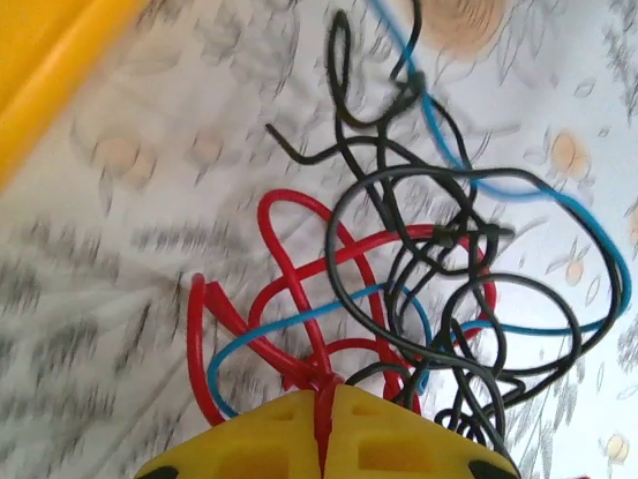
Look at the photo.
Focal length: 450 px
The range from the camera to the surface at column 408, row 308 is 13.3 cm.
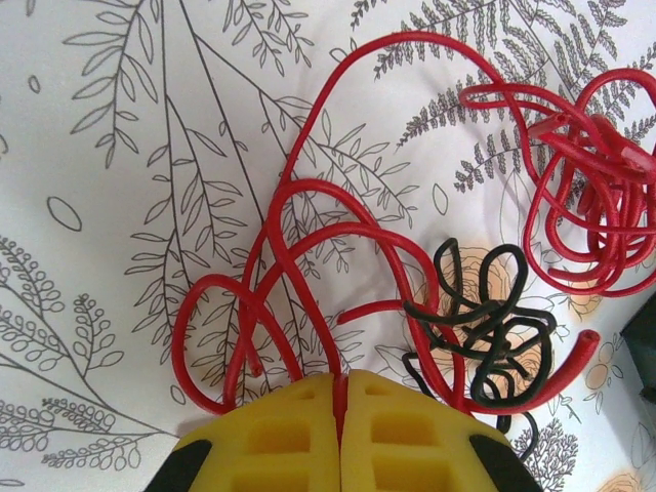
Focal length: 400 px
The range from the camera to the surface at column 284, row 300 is 10.0 cm.
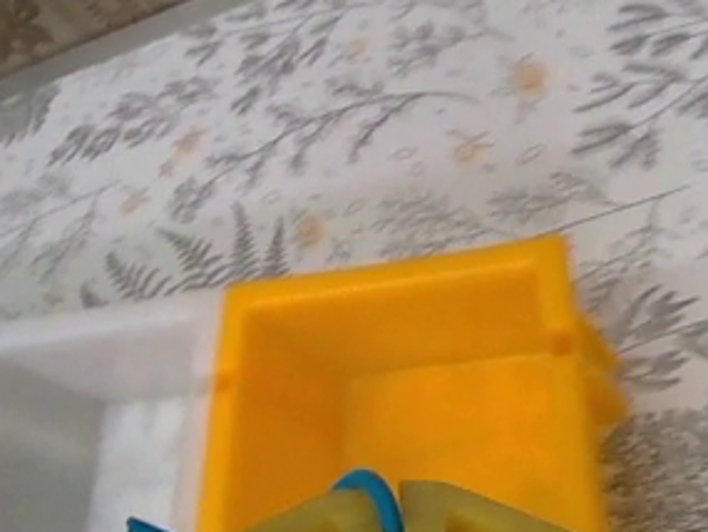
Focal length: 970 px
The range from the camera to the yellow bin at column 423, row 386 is 37.4 cm.
